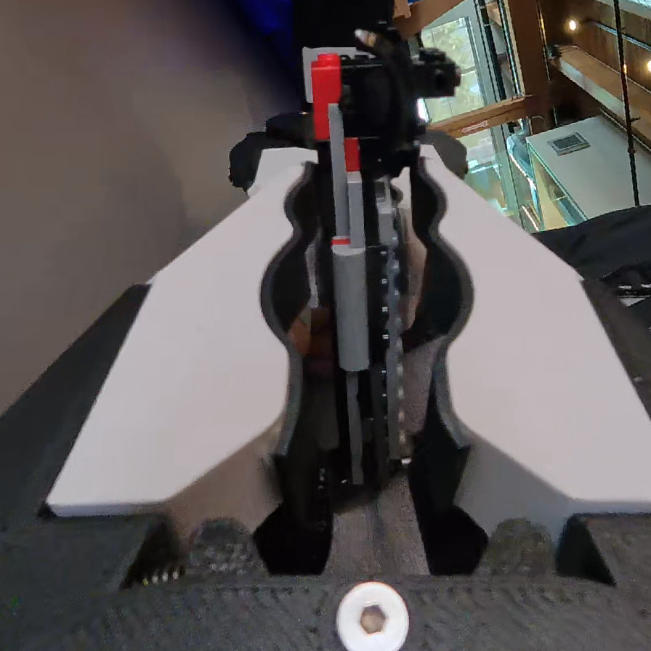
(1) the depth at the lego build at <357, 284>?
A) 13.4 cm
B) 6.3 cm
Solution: A)
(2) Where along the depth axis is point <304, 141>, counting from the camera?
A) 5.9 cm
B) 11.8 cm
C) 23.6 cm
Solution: C)
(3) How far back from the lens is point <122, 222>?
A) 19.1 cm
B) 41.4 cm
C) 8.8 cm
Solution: A)
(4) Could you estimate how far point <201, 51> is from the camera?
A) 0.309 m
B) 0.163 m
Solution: A)
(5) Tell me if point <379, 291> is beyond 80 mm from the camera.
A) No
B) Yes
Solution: B)
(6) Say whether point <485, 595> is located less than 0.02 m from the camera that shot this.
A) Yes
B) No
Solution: B)
